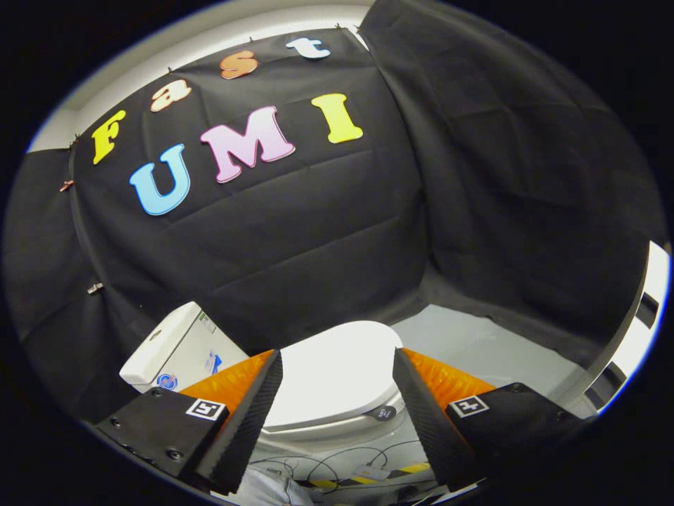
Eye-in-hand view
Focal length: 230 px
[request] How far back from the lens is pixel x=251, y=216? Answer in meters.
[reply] Roughly 0.892 meters.
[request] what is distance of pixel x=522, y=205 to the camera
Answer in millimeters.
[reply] Roughly 622 millimeters.
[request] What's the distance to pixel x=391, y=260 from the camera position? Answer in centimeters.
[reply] Roughly 113.9 centimeters.
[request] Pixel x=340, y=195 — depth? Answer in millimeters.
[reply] Roughly 980 millimeters.
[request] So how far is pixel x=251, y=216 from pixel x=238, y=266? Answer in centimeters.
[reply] Roughly 24.8 centimeters.
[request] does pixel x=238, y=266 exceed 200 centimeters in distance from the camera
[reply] Nope.
